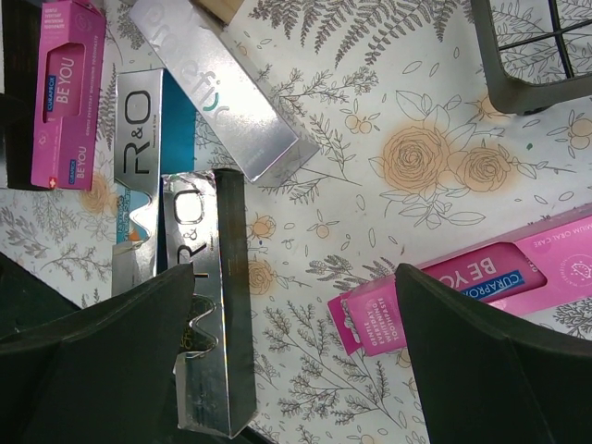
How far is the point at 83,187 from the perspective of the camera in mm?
335

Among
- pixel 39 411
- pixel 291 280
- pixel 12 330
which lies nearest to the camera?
pixel 39 411

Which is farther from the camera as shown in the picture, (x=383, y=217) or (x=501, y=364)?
(x=383, y=217)

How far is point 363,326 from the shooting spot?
214 millimetres

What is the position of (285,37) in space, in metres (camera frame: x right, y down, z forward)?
(-0.008, -0.136, 0.261)

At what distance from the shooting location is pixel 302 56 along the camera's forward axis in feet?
0.840

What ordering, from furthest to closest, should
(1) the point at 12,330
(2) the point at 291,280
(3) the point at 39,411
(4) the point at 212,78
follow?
(1) the point at 12,330 → (2) the point at 291,280 → (4) the point at 212,78 → (3) the point at 39,411

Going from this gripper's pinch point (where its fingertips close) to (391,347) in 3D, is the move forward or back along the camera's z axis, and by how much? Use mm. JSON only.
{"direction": "forward", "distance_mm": 59}

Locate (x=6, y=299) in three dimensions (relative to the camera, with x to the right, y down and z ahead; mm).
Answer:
(-329, 83, 408)

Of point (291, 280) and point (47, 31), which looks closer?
point (291, 280)

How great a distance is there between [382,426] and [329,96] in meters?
0.228

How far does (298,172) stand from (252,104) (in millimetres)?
57

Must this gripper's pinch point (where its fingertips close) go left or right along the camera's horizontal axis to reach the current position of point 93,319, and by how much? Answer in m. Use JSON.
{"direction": "left", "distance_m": 0.048}

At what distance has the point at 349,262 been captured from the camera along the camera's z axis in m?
0.249

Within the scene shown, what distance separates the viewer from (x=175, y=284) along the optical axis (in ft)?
0.416

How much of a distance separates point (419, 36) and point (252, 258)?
0.188m

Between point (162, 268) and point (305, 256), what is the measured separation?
10.6 cm

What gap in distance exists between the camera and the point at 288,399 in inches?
10.70

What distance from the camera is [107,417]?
0.083 m

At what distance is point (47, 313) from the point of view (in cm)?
38.0

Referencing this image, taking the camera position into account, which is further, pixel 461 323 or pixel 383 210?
pixel 383 210

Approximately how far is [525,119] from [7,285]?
51.5 centimetres

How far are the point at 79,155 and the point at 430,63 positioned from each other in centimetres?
30.0

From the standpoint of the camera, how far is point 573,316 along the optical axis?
20.1 centimetres

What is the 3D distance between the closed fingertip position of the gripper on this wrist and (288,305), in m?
0.126

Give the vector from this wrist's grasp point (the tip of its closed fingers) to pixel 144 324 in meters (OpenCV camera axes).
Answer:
(-0.041, 0.009, -0.047)

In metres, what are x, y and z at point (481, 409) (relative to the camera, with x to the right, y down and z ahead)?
(0.041, 0.040, 0.079)
